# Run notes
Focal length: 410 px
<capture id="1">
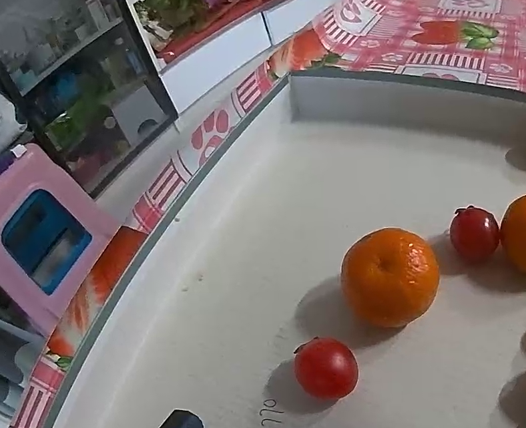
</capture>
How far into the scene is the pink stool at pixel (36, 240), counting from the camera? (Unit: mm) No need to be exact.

Approximately 907mm

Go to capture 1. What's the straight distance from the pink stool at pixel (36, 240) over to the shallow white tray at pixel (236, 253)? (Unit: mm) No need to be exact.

Approximately 878mm

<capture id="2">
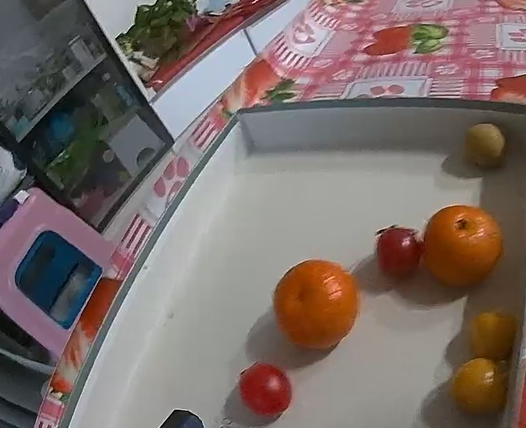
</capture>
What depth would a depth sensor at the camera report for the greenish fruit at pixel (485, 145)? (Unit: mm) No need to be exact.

Approximately 208mm

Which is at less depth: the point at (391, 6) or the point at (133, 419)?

The point at (133, 419)

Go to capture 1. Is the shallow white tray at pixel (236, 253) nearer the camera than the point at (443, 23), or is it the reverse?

The shallow white tray at pixel (236, 253)

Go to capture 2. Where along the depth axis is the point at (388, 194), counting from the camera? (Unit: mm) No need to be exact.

Approximately 235mm

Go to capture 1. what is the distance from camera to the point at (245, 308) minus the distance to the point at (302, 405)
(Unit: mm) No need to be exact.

Approximately 44mm

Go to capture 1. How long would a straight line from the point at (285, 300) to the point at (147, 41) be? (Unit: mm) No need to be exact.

Approximately 1388mm

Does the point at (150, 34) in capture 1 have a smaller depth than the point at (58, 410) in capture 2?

No

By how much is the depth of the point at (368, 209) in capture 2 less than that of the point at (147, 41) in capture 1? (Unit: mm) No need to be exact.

1100mm

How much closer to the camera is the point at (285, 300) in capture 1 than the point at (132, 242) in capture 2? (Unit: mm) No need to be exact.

77mm

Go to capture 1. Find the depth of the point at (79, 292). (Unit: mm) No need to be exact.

Approximately 196mm

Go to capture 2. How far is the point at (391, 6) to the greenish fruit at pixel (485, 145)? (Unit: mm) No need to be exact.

Approximately 343mm

